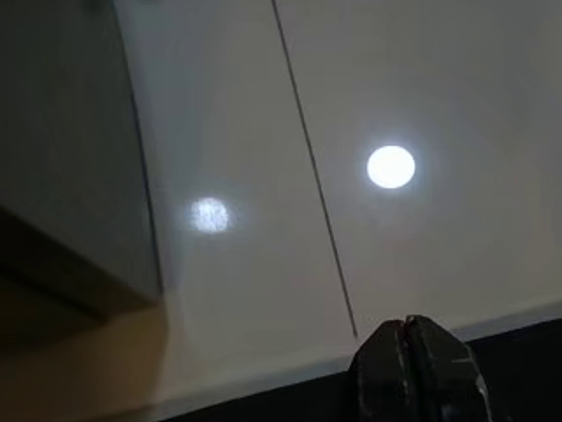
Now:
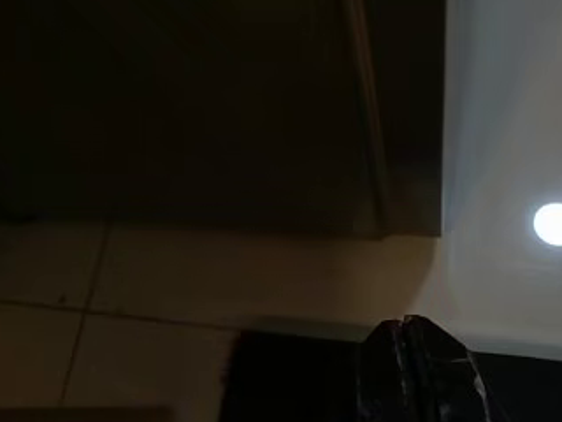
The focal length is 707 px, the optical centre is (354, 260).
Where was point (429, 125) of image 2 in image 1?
[44, 247]
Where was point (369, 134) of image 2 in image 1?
out of view
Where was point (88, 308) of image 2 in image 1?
out of view
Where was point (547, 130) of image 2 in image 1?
[241, 158]
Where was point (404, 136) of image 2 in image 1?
[32, 260]
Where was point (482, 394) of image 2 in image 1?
on the gripper
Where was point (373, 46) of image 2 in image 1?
out of view
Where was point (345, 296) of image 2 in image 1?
[96, 389]
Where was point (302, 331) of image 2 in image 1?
out of view
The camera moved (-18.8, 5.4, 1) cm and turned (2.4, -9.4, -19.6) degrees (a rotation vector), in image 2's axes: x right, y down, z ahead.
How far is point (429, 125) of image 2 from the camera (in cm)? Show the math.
Same point in image 1: (44, 247)
Lens distortion: small
Corrected for the turn = (44, 247) rotated by (-2.4, 9.4, 19.6) degrees = (188, 198)
Parallax in x = 188 - 429 = -241 px
Pixels from centre = 188 - 354 = -166 px
Depth = (focal length * move right - pixels from centre * move ahead) / parallax = (707 * (-18.8) - (-166) * 1) / (-241) = (-13291.6 - (-166)) / (-241) = -13125.6 / (-241) = 54.5 cm
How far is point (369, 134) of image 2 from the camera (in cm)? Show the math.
Same point in image 1: out of view, so can't triangulate
Depth ~ 56.9 cm
